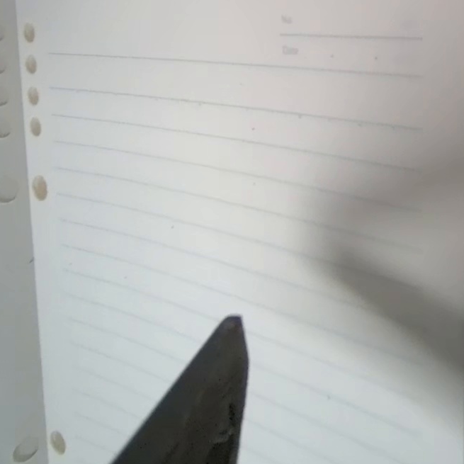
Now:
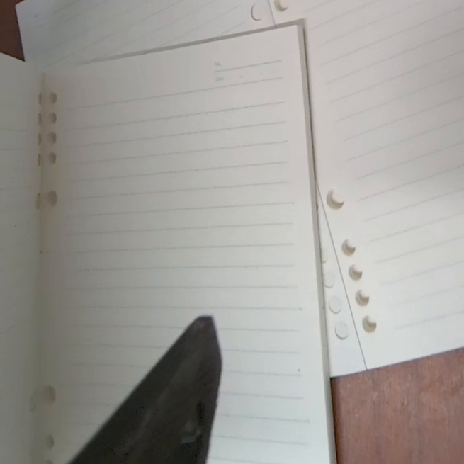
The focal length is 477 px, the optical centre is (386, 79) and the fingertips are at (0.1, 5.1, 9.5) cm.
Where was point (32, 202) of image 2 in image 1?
[6, 191]
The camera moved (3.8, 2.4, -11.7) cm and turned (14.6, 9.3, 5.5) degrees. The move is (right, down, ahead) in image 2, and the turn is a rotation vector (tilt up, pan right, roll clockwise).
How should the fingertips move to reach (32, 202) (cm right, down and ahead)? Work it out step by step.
In image 1: (6, 191)
Lens distortion: small
Without the rotation = (6, 191) rotated by (-14.6, -9.3, -5.5) degrees = (-180, 420)
Parallax in y = 420 - 202 = 218 px
Pixels from centre = 420 - 79 = 341 px
Depth = (focal length * move down - pixels from centre * move ahead) / parallax = (477 * 2.4 - 341 * (-11.7)) / 218 = (1144.8 - (-3989.7)) / 218 = 5134.5 / 218 = 23.6 cm
Right of the camera ≈ -17.6 cm
Down from the camera ≈ 5.7 cm
Offset = (right, down, depth) - fingertips = (-17.6, 5.7, 23.6) - (0.1, 5.1, 9.5) = (-17.7, 0.6, 14.1) cm
Between the fingers? no
